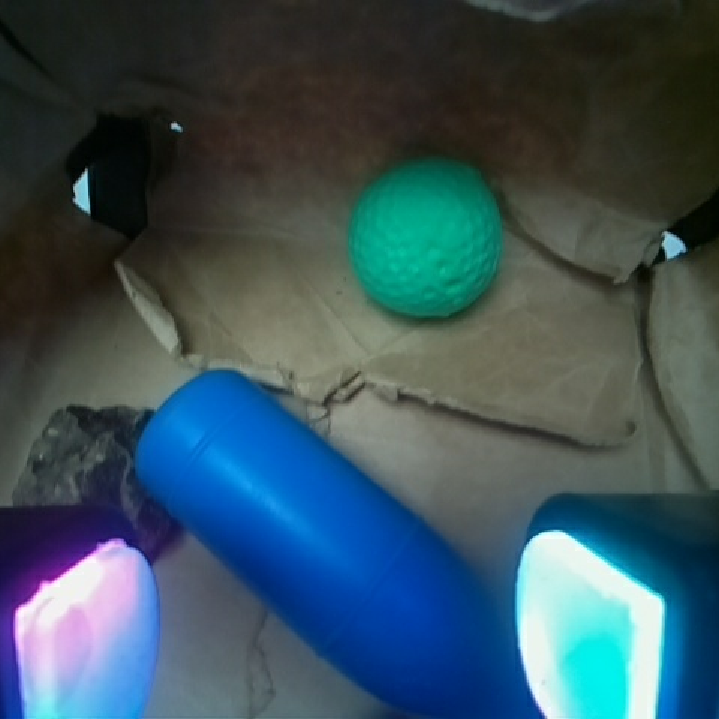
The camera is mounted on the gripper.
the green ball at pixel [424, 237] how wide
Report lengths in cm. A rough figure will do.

~4 centimetres.

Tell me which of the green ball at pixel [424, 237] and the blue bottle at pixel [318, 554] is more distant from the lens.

The green ball.

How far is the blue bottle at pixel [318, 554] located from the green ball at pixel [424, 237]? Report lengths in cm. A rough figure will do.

~7 centimetres.

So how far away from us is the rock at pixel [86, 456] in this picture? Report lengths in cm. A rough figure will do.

~10 centimetres.

